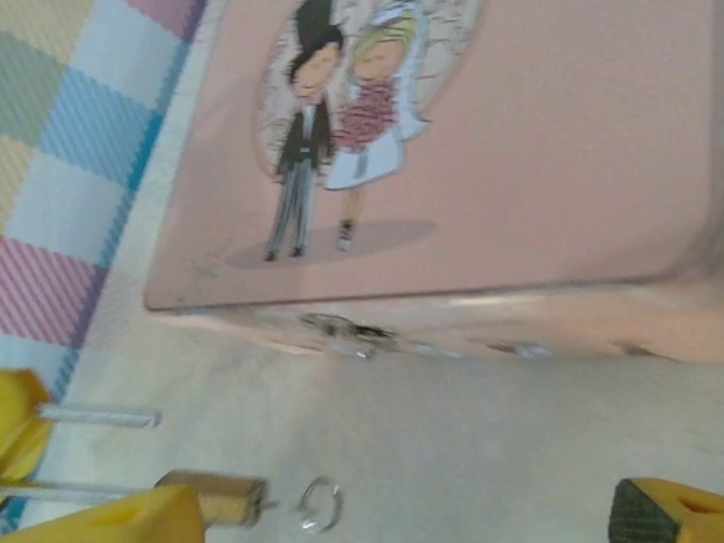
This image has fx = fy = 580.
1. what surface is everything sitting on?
A pale tabletop with a pastel checked cloth at the left
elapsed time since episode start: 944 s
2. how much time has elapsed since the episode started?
944 s
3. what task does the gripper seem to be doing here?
It looks like a locking or unlocking task, with a padlock and key ring lying near the latch side of a closed pink tin.
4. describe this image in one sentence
A pink tin with a cartoon bride and groom on its lid sits near a brass-coloured padlock with a key ring, with yellow gripper parts at the bottom edge.
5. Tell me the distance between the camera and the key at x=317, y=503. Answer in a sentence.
In this image, the depth of the key at x=317, y=503 is roughly 27 centimeters.
